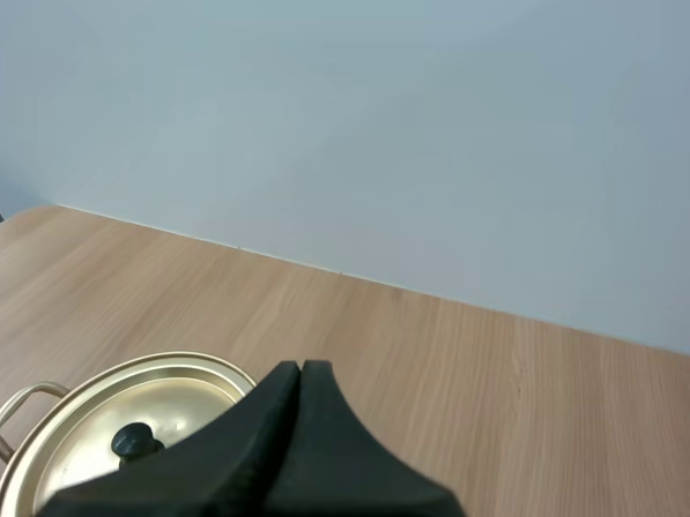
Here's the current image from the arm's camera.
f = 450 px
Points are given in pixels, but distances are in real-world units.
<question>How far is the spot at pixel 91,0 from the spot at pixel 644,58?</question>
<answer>47.0 centimetres</answer>
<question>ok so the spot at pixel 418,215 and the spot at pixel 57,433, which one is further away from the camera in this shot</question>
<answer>the spot at pixel 418,215</answer>
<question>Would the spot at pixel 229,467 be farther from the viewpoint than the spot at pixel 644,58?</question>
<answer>no</answer>
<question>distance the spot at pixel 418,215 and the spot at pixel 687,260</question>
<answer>23.5 centimetres</answer>
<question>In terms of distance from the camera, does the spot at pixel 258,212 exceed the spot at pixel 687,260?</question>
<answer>yes</answer>
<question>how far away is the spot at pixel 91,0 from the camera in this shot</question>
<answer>42.1 centimetres</answer>
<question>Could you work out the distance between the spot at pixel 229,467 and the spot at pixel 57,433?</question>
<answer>31.6 centimetres</answer>
